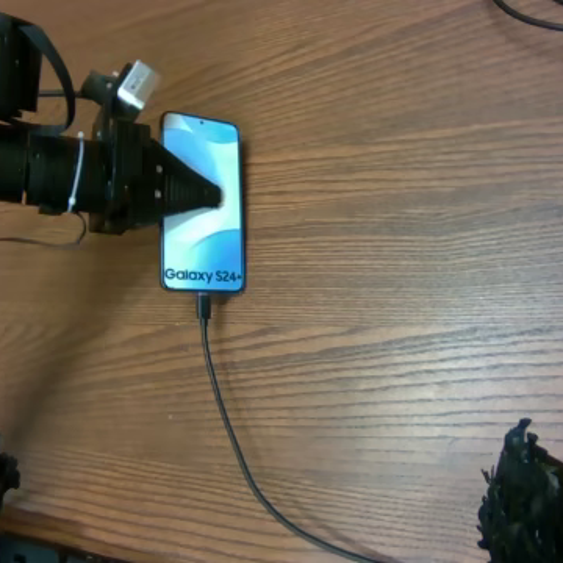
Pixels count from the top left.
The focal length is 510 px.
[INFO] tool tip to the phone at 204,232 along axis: 0.345 metres
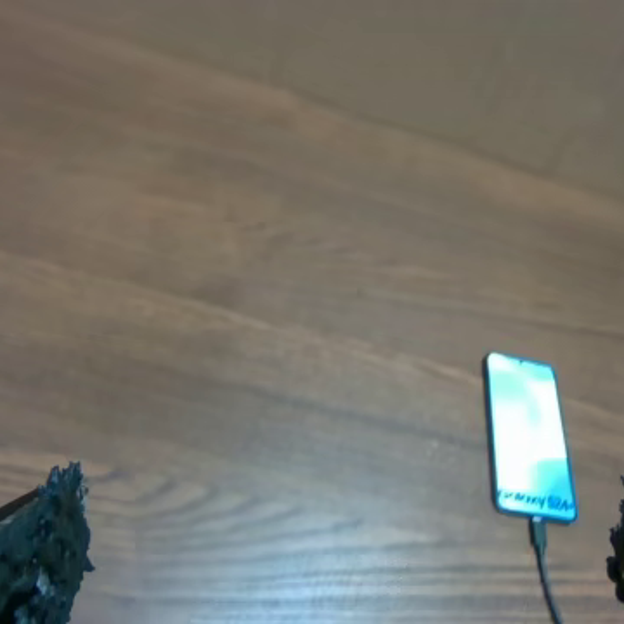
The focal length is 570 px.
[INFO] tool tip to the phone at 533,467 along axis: 0.315 metres
